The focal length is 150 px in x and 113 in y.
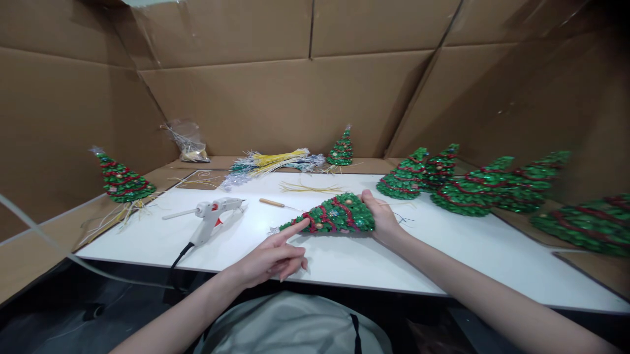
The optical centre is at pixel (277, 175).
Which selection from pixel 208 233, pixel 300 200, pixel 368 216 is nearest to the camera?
pixel 368 216

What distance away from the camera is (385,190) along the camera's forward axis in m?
0.427

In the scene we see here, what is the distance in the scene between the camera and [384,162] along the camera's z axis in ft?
2.085

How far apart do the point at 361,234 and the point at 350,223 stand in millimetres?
72

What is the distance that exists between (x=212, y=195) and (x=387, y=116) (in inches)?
27.45

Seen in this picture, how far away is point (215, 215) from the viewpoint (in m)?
0.310

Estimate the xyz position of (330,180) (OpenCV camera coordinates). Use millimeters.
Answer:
(175, 20, 509)

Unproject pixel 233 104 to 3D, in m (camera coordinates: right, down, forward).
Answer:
(-0.173, -0.370, 0.601)

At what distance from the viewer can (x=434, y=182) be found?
1.362 ft

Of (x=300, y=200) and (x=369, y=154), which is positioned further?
(x=369, y=154)

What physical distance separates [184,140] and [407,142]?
0.939 m

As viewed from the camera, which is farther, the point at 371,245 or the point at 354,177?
the point at 354,177

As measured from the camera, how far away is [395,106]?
0.528 meters

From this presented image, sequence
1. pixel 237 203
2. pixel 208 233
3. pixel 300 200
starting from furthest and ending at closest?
pixel 300 200, pixel 237 203, pixel 208 233

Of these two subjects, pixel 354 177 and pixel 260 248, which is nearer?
pixel 260 248

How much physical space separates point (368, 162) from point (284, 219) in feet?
1.617

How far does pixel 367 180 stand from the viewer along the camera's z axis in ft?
1.666

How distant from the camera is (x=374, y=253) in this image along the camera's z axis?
271mm

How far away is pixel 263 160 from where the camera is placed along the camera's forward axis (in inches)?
23.46

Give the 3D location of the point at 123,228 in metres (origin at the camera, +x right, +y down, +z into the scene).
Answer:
(-0.345, 0.157, 0.345)

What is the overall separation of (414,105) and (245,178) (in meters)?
0.657

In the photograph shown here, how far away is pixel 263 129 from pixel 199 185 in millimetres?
381

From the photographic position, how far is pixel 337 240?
301 mm
